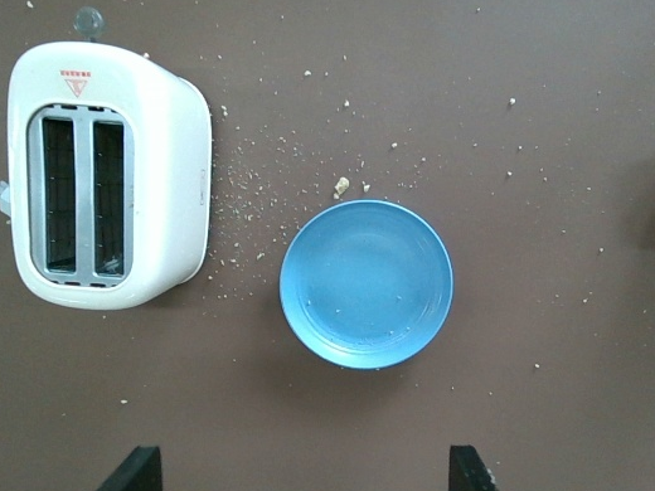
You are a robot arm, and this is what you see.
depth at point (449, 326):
58.1 centimeters
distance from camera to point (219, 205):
56.7 centimeters
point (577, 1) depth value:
53.2 centimeters
